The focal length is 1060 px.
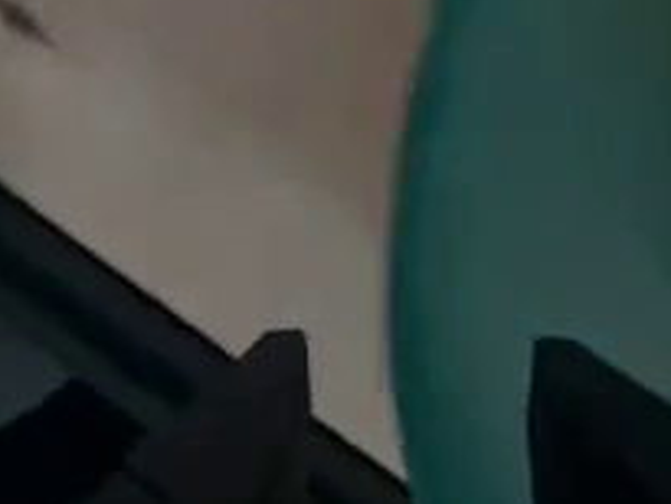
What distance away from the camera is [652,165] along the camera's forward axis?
6.23 inches

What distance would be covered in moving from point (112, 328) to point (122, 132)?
0.113 ft

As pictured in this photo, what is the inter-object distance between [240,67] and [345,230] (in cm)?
3.1

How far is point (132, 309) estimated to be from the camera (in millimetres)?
179

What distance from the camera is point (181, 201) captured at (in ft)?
0.564

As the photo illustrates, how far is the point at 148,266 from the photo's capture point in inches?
6.96

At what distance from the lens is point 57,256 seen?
0.177 meters

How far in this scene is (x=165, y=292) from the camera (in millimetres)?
178

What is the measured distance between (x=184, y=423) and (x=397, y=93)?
0.090 metres

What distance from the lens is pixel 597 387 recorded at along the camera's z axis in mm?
92

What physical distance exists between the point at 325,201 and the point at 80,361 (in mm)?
52

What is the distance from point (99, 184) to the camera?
17.2cm

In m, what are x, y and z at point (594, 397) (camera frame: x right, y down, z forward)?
(0.021, 0.012, 0.089)

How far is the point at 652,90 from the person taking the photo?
15.4 centimetres

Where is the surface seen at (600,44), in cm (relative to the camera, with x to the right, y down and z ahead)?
(3.7, -2.9, 14.7)

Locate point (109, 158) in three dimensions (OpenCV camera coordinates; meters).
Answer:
(-0.036, -0.015, 0.170)
